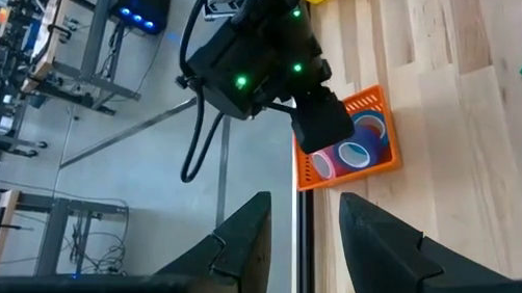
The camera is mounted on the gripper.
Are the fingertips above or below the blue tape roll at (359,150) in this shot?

below

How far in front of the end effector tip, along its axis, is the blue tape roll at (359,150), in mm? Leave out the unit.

318

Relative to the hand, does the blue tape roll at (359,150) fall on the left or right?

right

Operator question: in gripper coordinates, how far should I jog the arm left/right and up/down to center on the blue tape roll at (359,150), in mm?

right by 89 / down by 90

